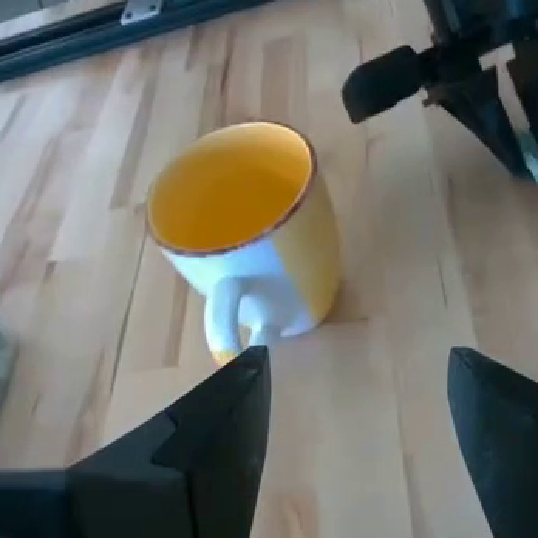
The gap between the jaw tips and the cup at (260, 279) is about 12.4 centimetres.
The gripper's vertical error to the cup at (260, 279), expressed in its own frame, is 2.1 centimetres down.
